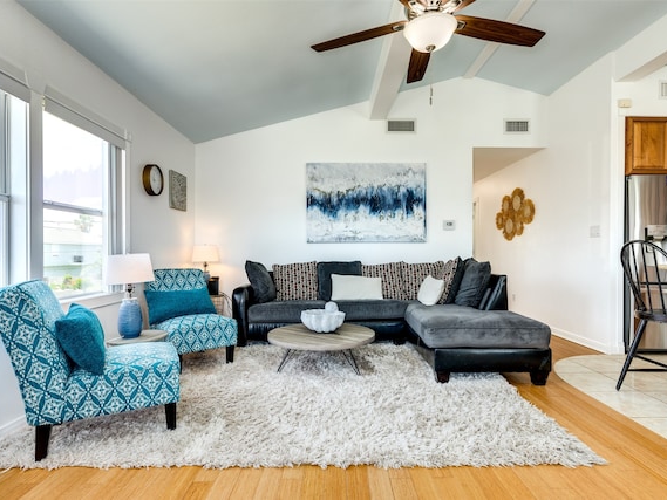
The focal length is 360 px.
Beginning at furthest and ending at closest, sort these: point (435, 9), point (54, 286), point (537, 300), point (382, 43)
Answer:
point (537, 300) → point (382, 43) → point (54, 286) → point (435, 9)

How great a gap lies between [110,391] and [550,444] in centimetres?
222

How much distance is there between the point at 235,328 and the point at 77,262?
1289 mm

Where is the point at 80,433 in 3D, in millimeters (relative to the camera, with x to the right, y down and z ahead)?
(-1354, 986, 1966)

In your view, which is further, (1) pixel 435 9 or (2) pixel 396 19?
(2) pixel 396 19

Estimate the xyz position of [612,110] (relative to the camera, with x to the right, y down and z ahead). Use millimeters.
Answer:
(2834, -1416, 3571)

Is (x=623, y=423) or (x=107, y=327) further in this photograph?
(x=107, y=327)

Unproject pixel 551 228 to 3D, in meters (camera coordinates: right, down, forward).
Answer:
(2.77, -0.27, 4.49)

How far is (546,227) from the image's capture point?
459 centimetres

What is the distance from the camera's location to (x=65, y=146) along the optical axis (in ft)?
8.76

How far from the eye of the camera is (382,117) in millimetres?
4683

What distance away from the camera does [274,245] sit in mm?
4833

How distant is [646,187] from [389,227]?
8.82 ft

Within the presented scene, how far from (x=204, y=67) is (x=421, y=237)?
3.12 m

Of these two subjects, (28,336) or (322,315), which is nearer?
(28,336)

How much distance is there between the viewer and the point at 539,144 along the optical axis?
464cm

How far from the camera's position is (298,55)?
3.31 metres

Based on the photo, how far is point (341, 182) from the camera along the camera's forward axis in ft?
15.6

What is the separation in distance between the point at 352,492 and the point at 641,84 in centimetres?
456

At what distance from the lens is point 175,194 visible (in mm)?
4210

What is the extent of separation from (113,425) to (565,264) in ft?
15.3

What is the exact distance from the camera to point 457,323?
266 cm

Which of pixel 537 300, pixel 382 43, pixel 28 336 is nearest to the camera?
pixel 28 336
